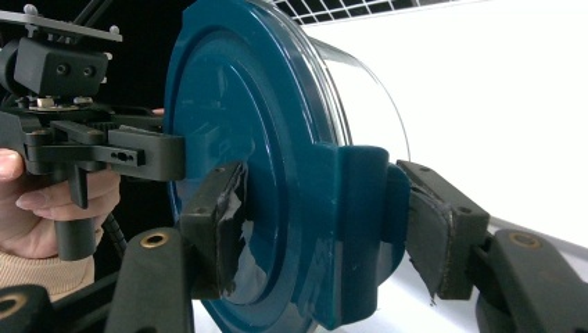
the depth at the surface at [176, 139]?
6.4 inches
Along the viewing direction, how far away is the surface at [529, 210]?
11.3 inches
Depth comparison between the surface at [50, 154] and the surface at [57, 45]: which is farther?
the surface at [57, 45]
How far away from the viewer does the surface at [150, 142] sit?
6.1 inches
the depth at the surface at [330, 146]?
2.7 inches
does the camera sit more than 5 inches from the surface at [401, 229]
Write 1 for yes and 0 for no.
0
